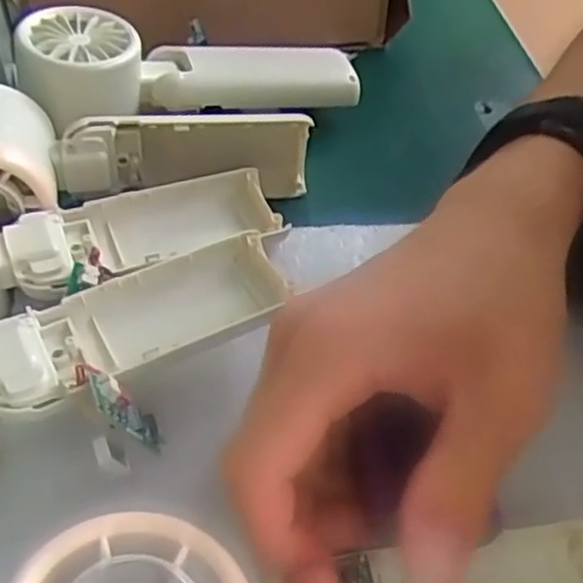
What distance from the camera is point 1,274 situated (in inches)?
10.86

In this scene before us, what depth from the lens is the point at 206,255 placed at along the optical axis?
0.274m

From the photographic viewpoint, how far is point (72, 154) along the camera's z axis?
1.009 ft

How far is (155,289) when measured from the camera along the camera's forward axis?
0.267 m

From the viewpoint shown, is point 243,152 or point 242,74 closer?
point 243,152

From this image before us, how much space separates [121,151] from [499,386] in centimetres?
20.4

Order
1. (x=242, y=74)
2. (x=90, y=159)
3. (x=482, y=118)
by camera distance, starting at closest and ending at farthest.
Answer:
1. (x=90, y=159)
2. (x=242, y=74)
3. (x=482, y=118)

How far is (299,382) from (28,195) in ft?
0.552

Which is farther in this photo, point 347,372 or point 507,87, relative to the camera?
point 507,87

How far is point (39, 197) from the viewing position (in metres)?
0.296

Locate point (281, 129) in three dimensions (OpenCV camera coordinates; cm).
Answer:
(-0.4, -7.1, 32.4)

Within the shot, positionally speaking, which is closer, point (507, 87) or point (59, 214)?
point (59, 214)

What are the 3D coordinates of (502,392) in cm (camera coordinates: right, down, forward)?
(5.3, 2.5, 18.6)

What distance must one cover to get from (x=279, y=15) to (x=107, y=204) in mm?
208

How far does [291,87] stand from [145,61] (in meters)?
0.072

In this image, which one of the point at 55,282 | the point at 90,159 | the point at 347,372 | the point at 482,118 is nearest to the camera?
the point at 347,372

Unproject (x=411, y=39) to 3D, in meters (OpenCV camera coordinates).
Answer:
(0.072, -0.152, 0.444)

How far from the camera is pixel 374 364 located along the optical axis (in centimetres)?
18.8

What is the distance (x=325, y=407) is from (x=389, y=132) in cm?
23.5

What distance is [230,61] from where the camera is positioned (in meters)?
0.369

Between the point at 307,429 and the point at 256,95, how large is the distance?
0.222m

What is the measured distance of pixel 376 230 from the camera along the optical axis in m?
0.320

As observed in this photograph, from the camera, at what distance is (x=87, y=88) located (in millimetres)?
334
